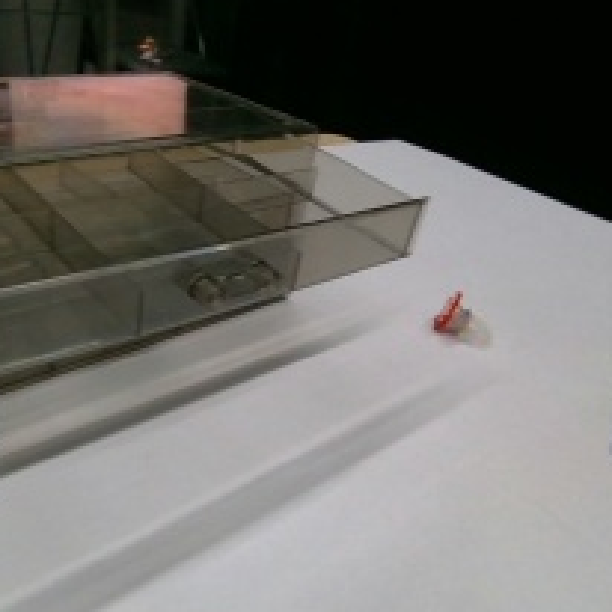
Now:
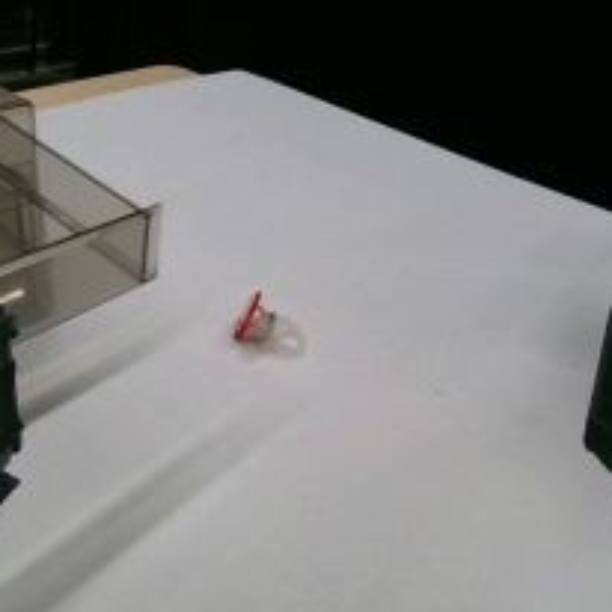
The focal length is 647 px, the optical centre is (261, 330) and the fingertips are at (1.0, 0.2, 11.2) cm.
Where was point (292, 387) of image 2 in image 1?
[484, 367]
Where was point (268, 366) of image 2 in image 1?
[463, 351]
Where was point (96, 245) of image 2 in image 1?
[361, 226]
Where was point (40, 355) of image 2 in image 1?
[273, 325]
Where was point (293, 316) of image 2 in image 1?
[484, 317]
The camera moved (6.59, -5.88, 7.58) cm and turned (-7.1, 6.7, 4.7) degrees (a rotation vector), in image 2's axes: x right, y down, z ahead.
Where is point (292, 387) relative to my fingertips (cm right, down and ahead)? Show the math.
Match in image 1: (484, 367)
Lens distortion: small
Corrected for the turn = (484, 367) rotated by (7.1, -6.7, -4.7) degrees = (402, 272)
Parallax in y = 272 − 387 = -115 px
Pixels from centre = 272 − 330 = -58 px
Depth = (focal length × move down − pixels from centre × move ahead) / parallax = (647 × (-5.88) − (-58) × 7.58) / (-115) = (-3804.36 − (-439.64)) / (-115) = -3364.72 / (-115) = 29.3 cm
Right of the camera = (x − centre x) × depth / focal length = (292 − 261) × 29.3 / 647 = 1.4 cm
Down from the camera = (y − centre y) × depth / focal length = (387 − 330) × 29.3 / 647 = 2.6 cm
From the fingertips = (right, down, depth) − fingertips = (1.4, 2.6, 29.3) − (1.0, 0.2, 11.2) = (0.4, 2.4, 18.1) cm
Between the fingers? no
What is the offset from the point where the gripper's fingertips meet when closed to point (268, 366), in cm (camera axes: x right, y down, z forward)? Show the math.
Match in image 1: (463, 351)
Lens distortion: small
Corrected for the turn = (463, 351) rotated by (7.1, -6.7, -4.7) degrees = (381, 258)
Parallax in x = 381 − 268 = 113 px
Pixels from centre = 381 − 261 = 120 px
Depth = (focal length × move right − pixels from centre × move ahead) / parallax = (647 × 6.59 − 120 × 7.58) / 113 = (4263.73 − 909.6) / 113 = 3354.13 / 113 = 29.7 cm
Right of the camera = (x − centre x) × depth / focal length = (268 − 261) × 29.7 / 647 = 0.3 cm
Down from the camera = (y − centre y) × depth / focal length = (366 − 330) × 29.7 / 647 = 1.7 cm
From the fingertips = (right, down, depth) − fingertips = (0.3, 1.7, 29.7) − (1.0, 0.2, 11.2) = (-0.7, 1.5, 18.5) cm
Between the fingers? no
